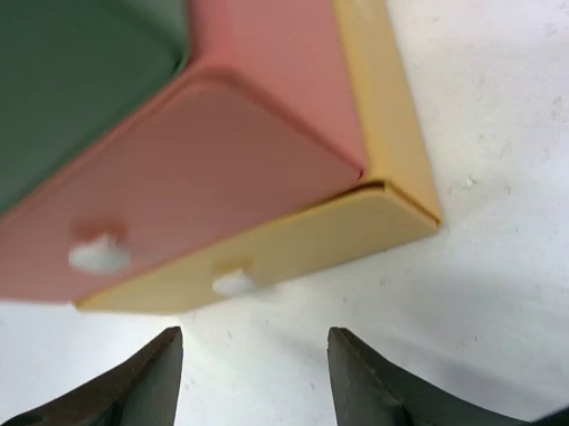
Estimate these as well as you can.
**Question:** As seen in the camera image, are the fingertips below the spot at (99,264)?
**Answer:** yes

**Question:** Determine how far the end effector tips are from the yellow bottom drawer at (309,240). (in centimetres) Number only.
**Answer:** 5.4

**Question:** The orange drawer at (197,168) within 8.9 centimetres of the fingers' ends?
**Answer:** yes

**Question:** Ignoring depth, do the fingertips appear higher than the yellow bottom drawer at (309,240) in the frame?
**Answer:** no

